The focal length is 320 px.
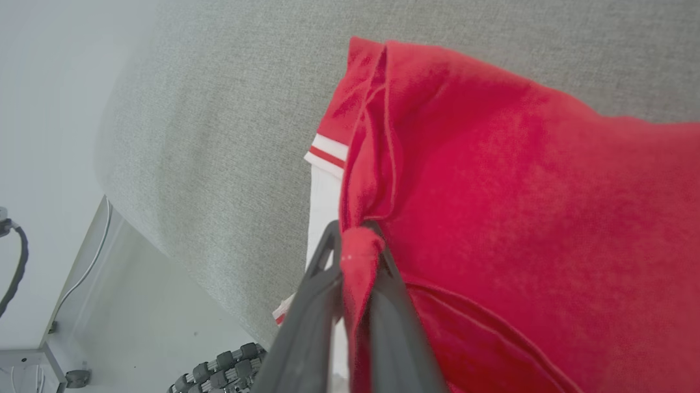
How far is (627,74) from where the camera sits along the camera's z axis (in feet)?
0.40

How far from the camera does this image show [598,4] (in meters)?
0.14

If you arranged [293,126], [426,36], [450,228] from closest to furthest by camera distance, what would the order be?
[450,228] → [426,36] → [293,126]

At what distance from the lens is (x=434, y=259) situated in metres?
0.12

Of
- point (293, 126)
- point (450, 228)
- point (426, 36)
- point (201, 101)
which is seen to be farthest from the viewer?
point (201, 101)

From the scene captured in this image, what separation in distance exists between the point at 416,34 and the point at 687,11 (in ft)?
0.38

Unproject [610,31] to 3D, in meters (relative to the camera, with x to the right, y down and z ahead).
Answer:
(0.108, -0.069, 0.130)

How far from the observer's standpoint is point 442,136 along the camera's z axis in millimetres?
128

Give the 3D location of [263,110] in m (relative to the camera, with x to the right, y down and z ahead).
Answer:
(-0.063, -0.063, 0.241)

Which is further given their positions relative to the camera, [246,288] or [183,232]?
[183,232]

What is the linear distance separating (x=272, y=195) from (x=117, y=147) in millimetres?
278

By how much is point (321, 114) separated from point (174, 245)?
0.17 metres

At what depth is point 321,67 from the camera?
21.8 centimetres

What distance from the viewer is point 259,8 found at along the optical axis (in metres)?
0.28

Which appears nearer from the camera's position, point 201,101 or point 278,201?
point 278,201

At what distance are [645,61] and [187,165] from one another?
11.99 inches

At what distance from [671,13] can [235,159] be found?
9.84 inches

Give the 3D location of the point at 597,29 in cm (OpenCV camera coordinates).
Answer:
(10.4, -7.1, 13.3)

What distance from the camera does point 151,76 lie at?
0.38m

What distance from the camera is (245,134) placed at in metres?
0.25

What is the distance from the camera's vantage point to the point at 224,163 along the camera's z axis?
0.832 feet

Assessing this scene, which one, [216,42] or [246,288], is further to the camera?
[216,42]

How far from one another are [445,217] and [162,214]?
0.861 feet
